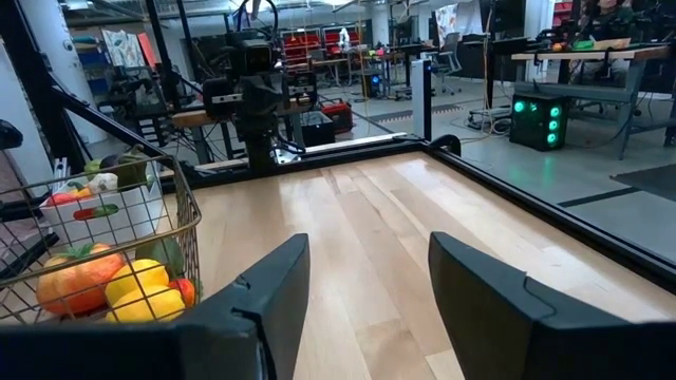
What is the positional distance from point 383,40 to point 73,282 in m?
4.821

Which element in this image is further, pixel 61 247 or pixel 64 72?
pixel 64 72

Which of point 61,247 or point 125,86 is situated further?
point 125,86

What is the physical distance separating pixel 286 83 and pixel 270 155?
218mm

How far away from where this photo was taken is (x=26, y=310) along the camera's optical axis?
1.131 feet

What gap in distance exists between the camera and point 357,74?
4.591 m

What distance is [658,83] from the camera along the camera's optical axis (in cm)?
269.1

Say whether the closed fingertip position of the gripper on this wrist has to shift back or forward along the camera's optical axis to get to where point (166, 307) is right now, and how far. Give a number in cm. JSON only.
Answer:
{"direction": "forward", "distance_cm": 20.9}

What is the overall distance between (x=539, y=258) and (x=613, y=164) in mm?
2972

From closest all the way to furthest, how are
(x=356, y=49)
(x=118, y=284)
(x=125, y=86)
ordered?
(x=118, y=284)
(x=125, y=86)
(x=356, y=49)

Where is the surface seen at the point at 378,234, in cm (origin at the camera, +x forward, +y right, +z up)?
(46.0, 5.5, -5.7)

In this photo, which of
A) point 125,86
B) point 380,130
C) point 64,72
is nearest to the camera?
point 125,86

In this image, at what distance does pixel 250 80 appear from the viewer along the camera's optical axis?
0.537 meters

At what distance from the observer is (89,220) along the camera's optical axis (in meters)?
0.501

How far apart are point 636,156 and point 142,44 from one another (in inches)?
161.17

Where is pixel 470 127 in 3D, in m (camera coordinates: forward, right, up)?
(3.924, 1.525, 0.746)

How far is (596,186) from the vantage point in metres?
2.296

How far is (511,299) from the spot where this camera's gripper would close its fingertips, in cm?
5.0

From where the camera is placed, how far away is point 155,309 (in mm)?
313

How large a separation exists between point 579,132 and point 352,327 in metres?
4.081

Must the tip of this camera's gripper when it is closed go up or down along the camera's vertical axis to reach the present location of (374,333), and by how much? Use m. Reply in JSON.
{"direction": "down", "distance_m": 0.105}

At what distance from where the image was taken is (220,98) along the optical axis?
1.752ft

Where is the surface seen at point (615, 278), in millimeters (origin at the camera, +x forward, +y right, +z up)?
(330, 270, -83)

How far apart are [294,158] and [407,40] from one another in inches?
174.07

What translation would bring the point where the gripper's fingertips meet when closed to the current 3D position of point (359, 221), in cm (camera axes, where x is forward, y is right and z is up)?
(39.5, 2.2, -2.4)

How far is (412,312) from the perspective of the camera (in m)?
0.320

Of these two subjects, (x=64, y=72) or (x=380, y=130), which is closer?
(x=64, y=72)
